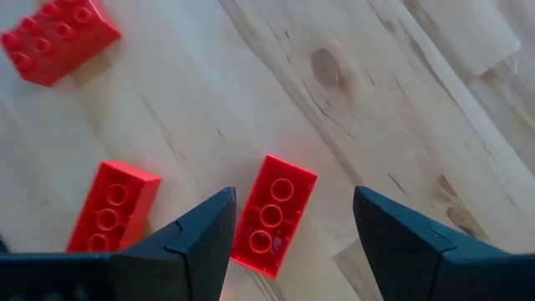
1. Which way should the camera turn, left or right, for the red studded plastic brick at pixel (110, 225) to still be visible after whatever is at the centre of the current view has left the frame?
Left
2. Would a sideways shift to the camera's right take the gripper toward or away from the red studded plastic brick at pixel (110, 225)?
Away from
